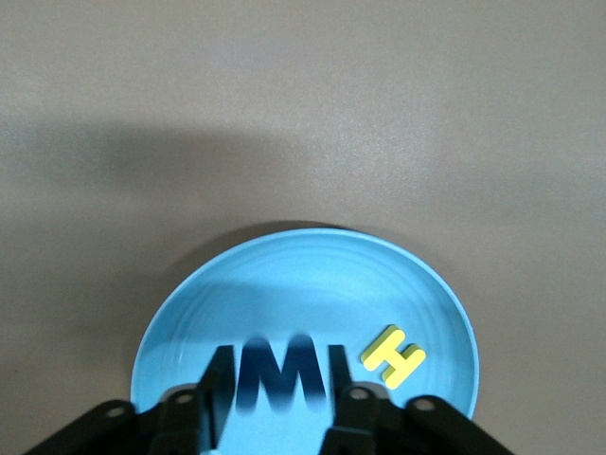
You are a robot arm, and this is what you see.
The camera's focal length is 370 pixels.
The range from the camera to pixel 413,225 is 219 mm.
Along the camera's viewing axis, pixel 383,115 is 206 mm out.
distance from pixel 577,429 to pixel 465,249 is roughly 164 mm
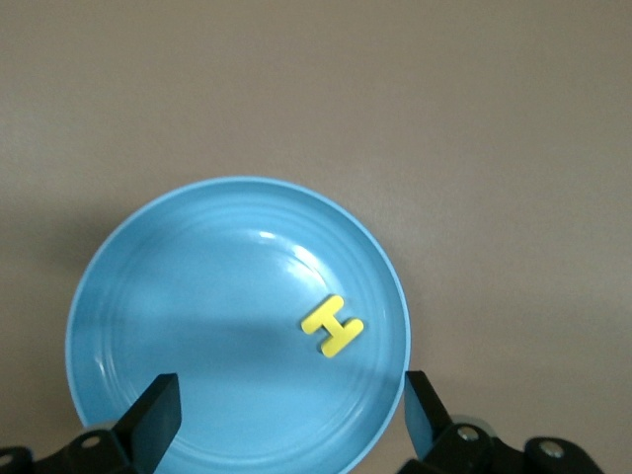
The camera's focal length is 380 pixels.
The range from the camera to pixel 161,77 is 240 mm.
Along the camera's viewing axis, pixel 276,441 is 238 mm out.
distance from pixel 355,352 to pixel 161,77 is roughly 214 mm
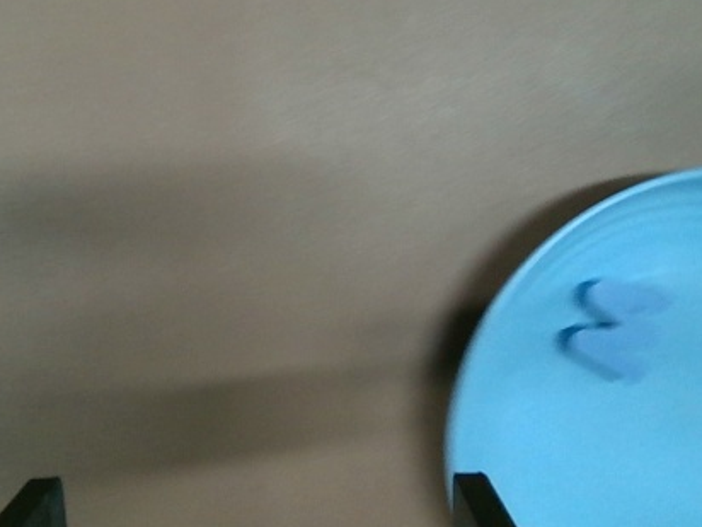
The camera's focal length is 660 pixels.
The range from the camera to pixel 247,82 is 241 mm.
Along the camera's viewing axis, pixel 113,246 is 243 mm out.
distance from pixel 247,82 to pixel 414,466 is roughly 163 mm
